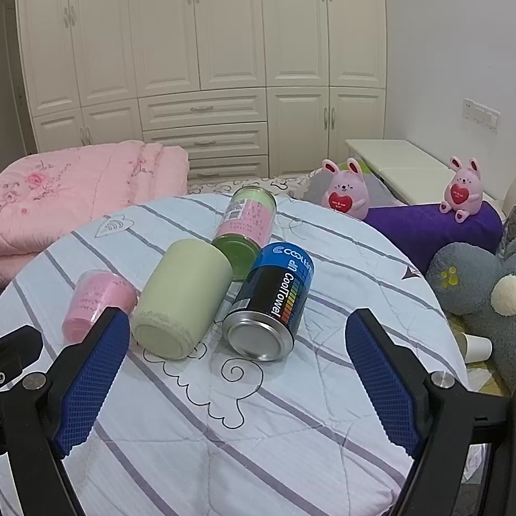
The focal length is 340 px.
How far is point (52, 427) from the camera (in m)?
0.062
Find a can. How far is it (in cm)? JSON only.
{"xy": [262, 323], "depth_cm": 26.8}
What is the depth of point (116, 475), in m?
0.190
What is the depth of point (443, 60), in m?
1.247
